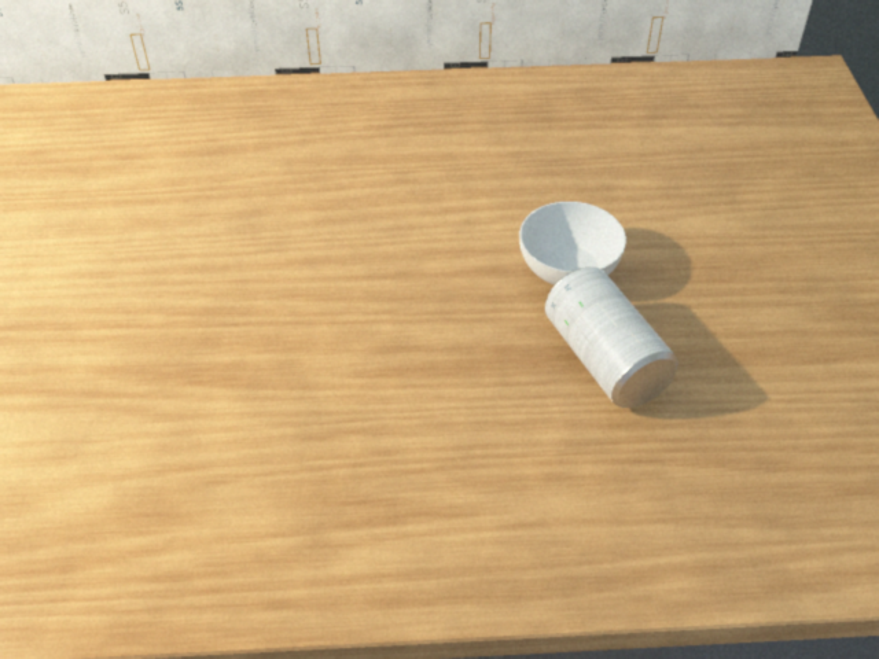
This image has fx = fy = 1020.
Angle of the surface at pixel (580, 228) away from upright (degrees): 33 deg
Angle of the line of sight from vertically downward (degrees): 43 deg
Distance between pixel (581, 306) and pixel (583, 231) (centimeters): 15.1 centimeters
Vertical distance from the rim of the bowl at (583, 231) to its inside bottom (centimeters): 4.0 centimeters
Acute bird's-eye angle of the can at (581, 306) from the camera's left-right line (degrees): 64 deg
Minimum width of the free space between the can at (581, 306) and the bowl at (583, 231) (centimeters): 0.5 centimeters
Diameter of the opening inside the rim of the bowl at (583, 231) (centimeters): 9.8 centimeters
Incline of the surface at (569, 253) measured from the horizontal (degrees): 1 deg
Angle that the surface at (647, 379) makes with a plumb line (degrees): 0 deg
